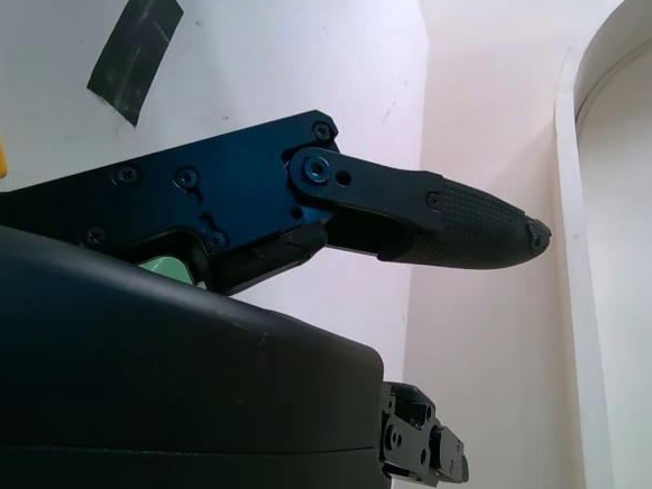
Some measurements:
estimated depth of the point at (489, 122) - 80.8 cm.
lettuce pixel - No lettuce in this image.
the tape near (135, 46) to the point at (540, 155) straight line - 69.5 cm.
